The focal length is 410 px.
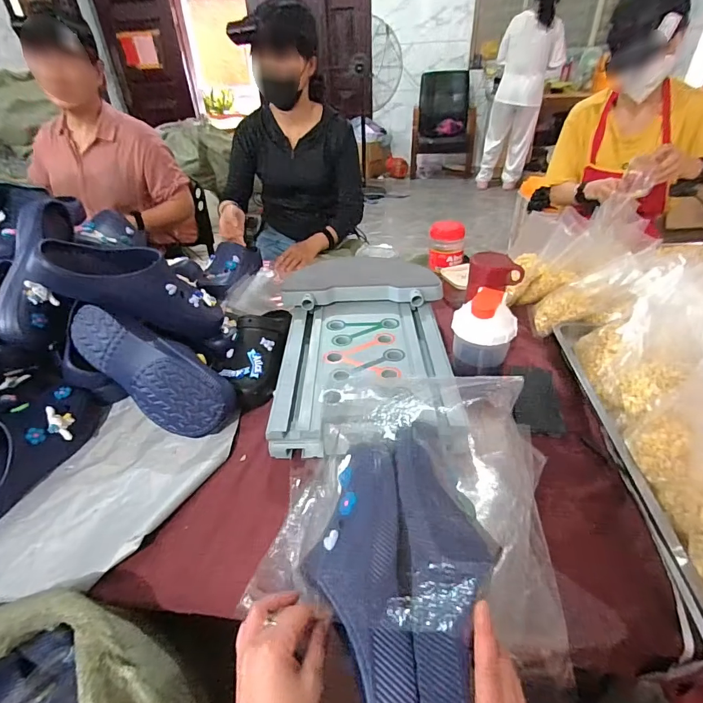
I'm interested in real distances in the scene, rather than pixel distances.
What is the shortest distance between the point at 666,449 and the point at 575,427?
16.2 cm

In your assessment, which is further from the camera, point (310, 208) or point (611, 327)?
point (310, 208)

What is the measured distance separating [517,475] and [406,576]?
0.903 feet

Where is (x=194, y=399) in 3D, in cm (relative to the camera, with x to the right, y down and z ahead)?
(-25.7, 7.9, 67.1)

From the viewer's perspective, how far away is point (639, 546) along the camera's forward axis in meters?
0.50

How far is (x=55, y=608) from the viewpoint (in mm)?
429

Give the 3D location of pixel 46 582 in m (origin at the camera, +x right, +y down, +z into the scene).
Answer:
(-0.386, 0.292, 0.517)

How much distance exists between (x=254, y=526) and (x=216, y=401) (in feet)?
0.70

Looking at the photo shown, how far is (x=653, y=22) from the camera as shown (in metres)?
1.00

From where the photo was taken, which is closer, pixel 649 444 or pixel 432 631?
pixel 432 631

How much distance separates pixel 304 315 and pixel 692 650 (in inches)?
29.52

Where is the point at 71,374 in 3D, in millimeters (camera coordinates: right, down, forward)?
(-488, 41, 711)

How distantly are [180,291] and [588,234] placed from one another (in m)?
0.85

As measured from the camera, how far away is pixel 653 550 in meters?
0.49

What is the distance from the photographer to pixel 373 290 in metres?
0.88

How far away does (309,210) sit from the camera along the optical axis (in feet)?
4.76

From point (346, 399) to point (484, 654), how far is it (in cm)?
37.7

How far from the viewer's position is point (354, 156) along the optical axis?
1426 mm

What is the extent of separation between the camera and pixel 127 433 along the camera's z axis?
2.370ft

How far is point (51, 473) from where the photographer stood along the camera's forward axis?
25.26 inches

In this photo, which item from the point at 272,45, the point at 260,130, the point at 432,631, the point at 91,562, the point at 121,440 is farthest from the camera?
the point at 260,130

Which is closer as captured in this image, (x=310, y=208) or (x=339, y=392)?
(x=339, y=392)

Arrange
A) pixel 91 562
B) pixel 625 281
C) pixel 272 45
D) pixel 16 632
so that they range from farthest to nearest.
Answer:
1. pixel 272 45
2. pixel 625 281
3. pixel 91 562
4. pixel 16 632
